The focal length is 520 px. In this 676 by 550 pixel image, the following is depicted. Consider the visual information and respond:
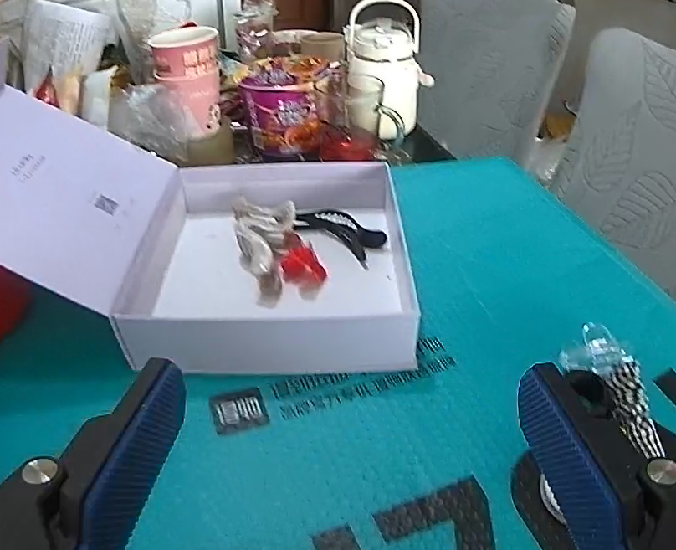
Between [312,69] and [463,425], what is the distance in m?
0.50

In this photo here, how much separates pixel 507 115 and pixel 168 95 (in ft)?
1.90

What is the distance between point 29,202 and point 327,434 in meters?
0.29

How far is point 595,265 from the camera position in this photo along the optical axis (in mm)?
458

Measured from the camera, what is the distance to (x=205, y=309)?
1.418ft

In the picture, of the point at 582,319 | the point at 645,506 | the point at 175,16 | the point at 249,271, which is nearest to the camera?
the point at 645,506

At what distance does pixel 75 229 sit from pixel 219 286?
139mm

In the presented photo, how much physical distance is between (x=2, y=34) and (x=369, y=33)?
541 millimetres

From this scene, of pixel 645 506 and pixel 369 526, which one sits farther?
pixel 369 526

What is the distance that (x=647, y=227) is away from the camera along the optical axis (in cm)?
54.7

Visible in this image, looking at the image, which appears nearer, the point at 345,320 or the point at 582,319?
the point at 345,320

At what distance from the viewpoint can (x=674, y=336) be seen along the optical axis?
14.86 inches

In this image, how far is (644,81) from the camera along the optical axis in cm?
53.8

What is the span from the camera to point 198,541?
0.28 meters

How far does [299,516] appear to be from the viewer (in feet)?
0.95

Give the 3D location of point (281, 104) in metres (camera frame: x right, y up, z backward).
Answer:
(-0.072, 0.213, -0.616)

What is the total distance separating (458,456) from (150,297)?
28.0 centimetres

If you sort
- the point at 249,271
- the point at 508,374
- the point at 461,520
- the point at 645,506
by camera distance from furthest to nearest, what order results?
the point at 249,271, the point at 508,374, the point at 461,520, the point at 645,506

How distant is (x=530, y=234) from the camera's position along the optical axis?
0.50m

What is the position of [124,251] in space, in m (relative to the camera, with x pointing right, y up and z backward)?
(-0.173, 0.016, -0.391)

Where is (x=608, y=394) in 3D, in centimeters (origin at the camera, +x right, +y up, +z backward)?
(19.0, -8.8, -32.1)

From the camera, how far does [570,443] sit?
8.6 cm

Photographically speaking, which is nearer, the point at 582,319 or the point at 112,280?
the point at 112,280
